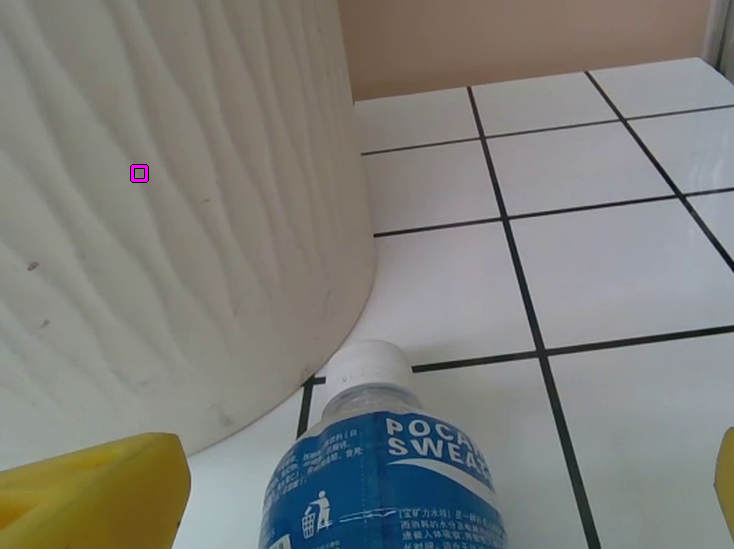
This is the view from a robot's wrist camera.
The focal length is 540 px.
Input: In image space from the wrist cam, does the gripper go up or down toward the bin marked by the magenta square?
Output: up
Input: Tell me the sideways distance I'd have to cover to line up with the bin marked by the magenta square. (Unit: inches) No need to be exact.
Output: left by 3 inches
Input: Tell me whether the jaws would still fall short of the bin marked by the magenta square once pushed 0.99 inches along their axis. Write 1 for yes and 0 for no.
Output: 1
